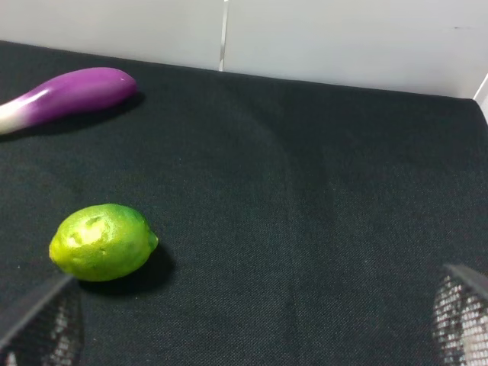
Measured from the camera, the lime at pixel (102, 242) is 13.2in away.
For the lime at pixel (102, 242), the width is 2.8in.
